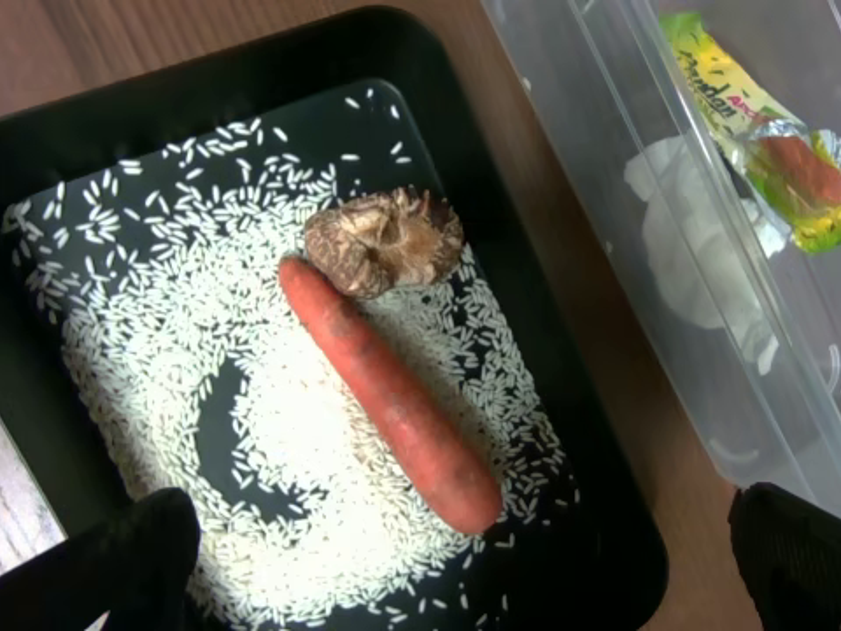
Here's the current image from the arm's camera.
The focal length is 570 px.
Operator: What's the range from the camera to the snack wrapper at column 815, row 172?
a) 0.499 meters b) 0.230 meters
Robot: b
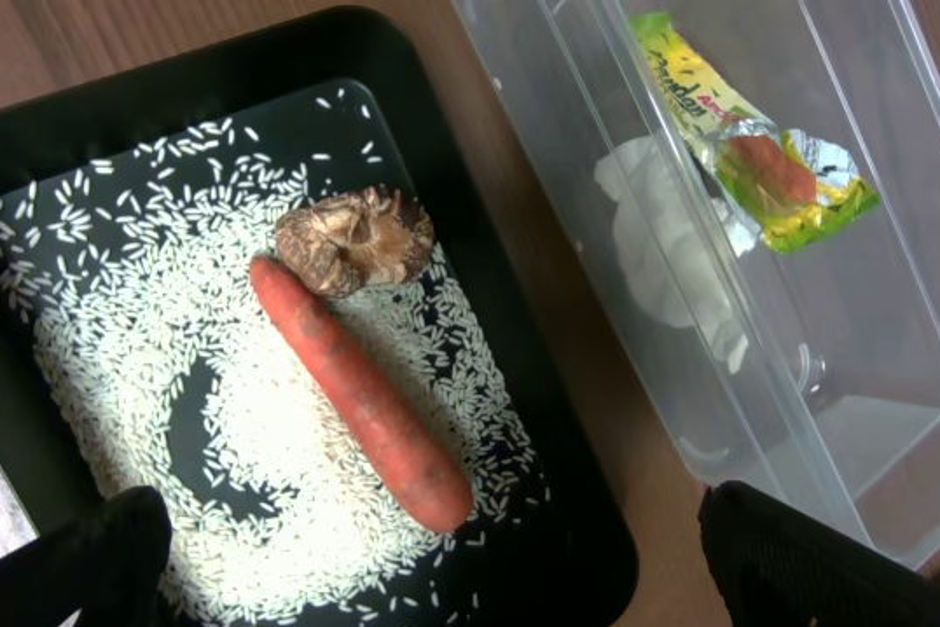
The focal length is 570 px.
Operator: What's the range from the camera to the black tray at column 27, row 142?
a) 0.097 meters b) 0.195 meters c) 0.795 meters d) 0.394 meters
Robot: b
